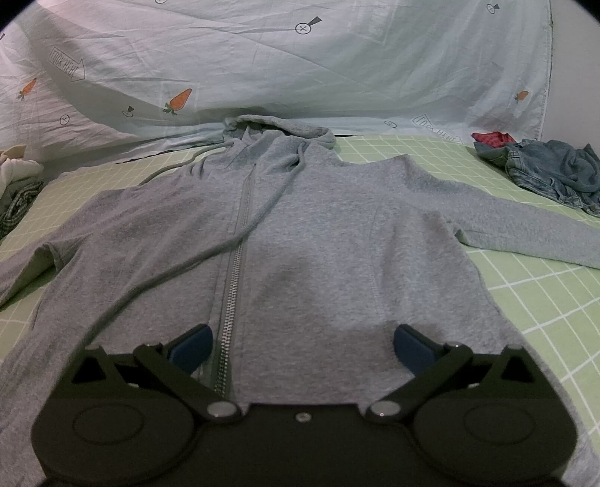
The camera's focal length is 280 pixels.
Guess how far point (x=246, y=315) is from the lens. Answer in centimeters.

about 16.5 centimeters

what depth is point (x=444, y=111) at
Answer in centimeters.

about 53.7 centimeters

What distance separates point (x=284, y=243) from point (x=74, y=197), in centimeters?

about 43.5 centimeters

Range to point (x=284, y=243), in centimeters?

about 22.2 centimeters

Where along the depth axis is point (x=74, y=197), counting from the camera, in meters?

about 0.364 meters

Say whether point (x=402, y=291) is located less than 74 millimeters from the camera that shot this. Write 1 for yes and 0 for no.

0

